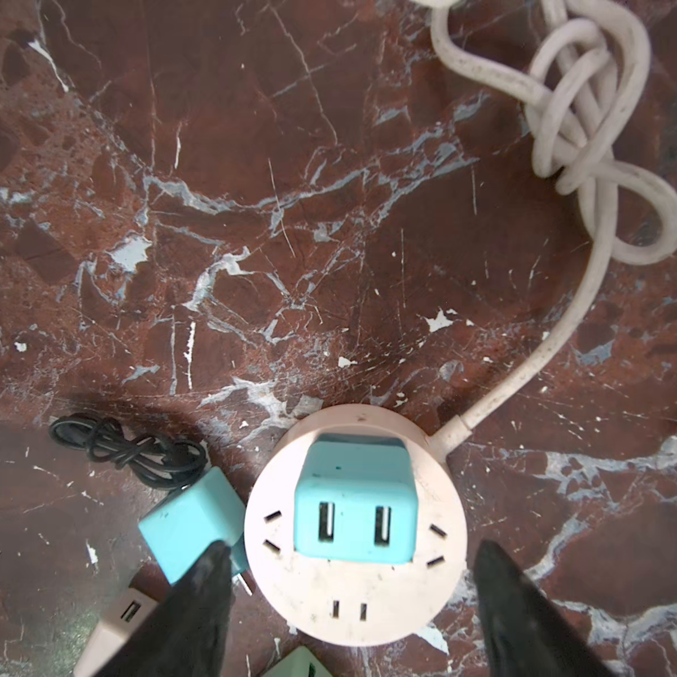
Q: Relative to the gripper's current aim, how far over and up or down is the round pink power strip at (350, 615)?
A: The alignment correction needed for the round pink power strip in the gripper's frame is 1mm left and 97mm down.
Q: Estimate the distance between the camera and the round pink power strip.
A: The distance from the camera to the round pink power strip is 177mm.
